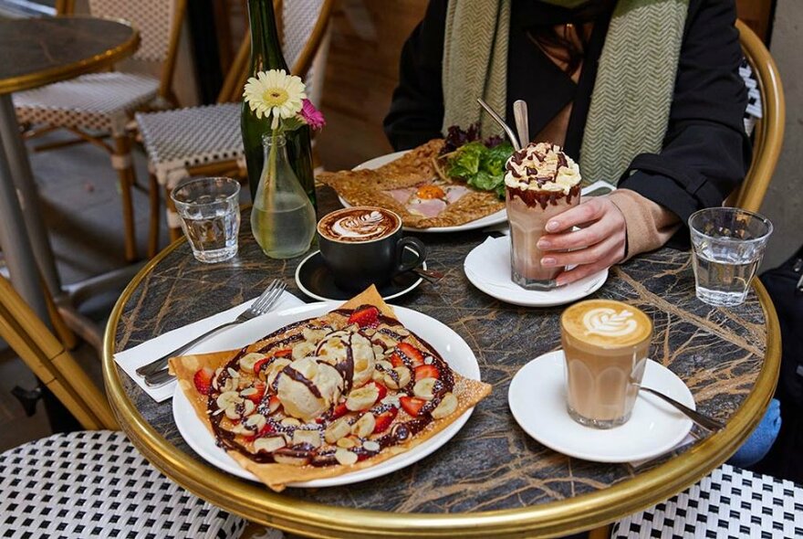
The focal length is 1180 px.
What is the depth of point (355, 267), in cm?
115.3
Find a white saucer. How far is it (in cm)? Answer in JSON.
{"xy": [589, 441], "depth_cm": 95.6}
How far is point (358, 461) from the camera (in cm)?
93.8
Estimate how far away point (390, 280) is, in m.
1.18
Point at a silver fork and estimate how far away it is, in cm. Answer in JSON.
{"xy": [250, 312], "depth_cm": 115.5}
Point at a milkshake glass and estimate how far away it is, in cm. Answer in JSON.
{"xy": [536, 206], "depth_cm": 112.2}
